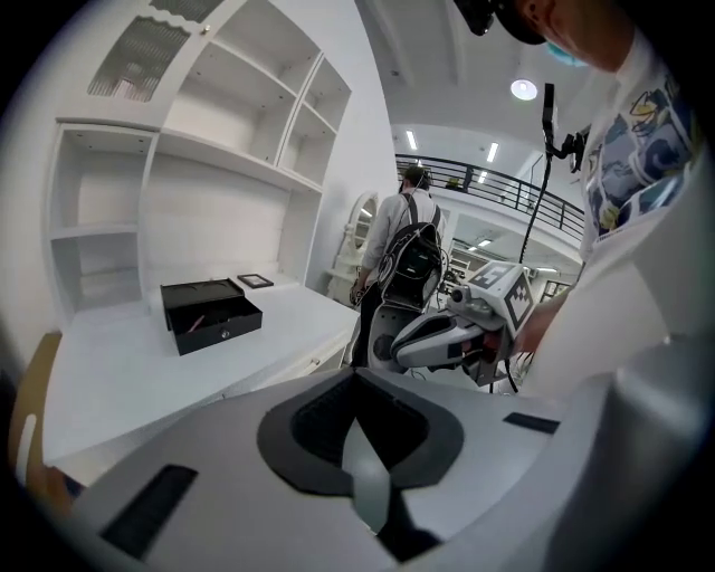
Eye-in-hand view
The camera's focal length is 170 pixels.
How far off is pixel (289, 311) from pixel (207, 237), in centimetres? Leave out the unit.
49.6
Going by depth from the camera, is pixel (489, 255) the nearer one relative to the box @ (210, 317)?
no
Tell which is farther away: pixel (503, 266) or pixel (330, 131).
pixel (330, 131)
